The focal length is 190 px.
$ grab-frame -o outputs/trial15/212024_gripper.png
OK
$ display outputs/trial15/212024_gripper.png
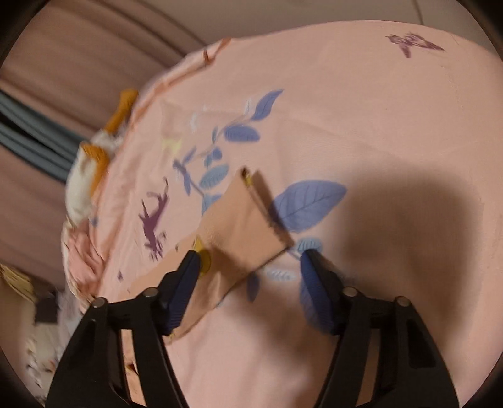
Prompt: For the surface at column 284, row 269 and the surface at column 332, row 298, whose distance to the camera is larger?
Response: The more distant is the surface at column 284, row 269.

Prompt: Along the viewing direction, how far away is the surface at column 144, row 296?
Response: Estimated at 67 millimetres.

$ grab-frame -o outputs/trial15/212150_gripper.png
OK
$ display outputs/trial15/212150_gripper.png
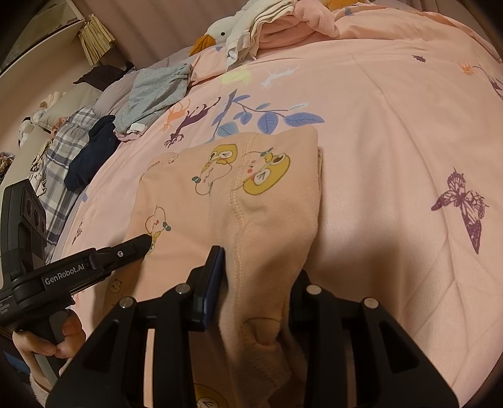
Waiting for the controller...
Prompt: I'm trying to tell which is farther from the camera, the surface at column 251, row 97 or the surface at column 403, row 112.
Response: The more distant is the surface at column 251, row 97.

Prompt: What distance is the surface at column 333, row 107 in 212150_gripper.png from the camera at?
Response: I'd say 168 millimetres.

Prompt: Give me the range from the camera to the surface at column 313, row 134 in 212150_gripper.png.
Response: Depth: 123 millimetres.

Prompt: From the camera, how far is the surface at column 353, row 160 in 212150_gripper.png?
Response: Looks like 123 millimetres.

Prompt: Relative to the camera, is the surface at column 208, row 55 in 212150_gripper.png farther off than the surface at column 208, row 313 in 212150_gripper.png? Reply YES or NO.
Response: YES

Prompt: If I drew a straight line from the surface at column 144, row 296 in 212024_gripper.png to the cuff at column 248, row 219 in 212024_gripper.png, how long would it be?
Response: Somewhere around 76 millimetres.

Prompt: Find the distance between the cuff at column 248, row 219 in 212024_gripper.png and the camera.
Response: Roughly 121 millimetres.

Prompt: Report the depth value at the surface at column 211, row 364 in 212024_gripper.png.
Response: Roughly 107 millimetres.

